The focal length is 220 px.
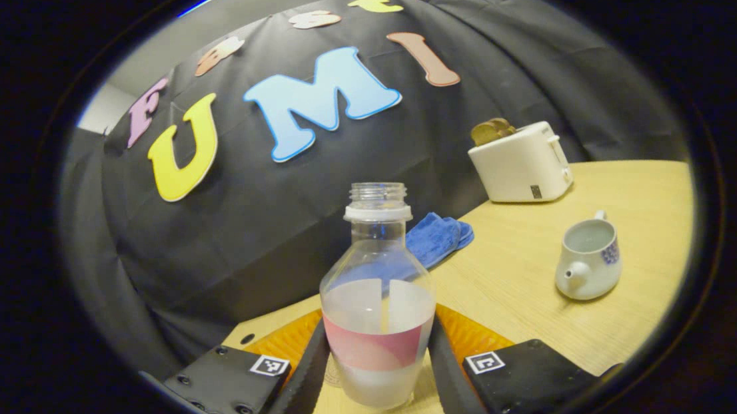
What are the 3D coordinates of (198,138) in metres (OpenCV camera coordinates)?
(-0.516, -0.243, 0.462)

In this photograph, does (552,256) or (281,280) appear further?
(281,280)

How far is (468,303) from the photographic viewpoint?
0.766ft

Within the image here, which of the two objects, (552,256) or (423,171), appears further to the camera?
(423,171)

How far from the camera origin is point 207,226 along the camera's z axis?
1.583 ft

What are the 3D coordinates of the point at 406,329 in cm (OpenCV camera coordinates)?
(1.7, 6.3, 8.1)

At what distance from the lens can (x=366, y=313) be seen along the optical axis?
0.273 ft

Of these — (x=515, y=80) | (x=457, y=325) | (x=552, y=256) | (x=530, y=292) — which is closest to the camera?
(x=457, y=325)

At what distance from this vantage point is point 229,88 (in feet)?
1.499

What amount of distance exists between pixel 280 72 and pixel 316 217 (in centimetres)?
50.0

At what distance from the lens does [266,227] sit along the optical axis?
0.500 meters

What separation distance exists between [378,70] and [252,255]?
68.4 cm

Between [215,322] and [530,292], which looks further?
[215,322]

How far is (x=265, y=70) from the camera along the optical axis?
46.2 cm

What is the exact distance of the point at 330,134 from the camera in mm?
492

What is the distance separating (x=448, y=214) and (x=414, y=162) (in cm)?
18.3

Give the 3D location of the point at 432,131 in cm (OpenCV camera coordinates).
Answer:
(16.9, -22.9, 51.3)

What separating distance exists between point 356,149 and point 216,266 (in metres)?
0.553

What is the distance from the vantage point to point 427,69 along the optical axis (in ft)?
1.667

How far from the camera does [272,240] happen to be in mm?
504

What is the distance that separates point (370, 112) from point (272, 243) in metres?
0.455

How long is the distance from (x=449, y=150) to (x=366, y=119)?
0.237 metres

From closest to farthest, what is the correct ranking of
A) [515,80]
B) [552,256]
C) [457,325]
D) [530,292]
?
1. [457,325]
2. [530,292]
3. [552,256]
4. [515,80]
